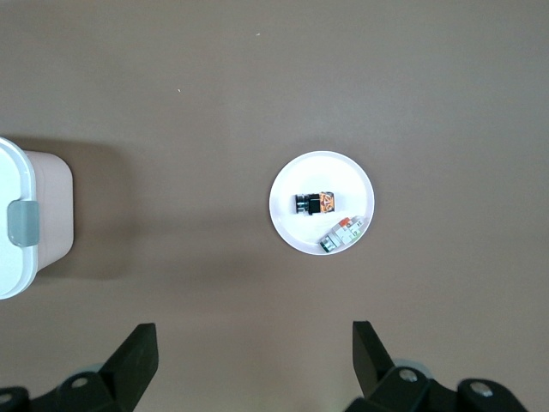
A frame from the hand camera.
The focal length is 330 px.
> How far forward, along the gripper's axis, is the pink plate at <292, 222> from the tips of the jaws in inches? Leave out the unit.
17.4
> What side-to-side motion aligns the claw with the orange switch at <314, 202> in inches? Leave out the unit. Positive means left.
-3.1
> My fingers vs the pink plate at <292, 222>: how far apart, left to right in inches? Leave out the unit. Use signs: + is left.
-1.7
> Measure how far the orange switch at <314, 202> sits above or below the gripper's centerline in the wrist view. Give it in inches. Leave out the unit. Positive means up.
0.8
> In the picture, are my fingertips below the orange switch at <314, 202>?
yes
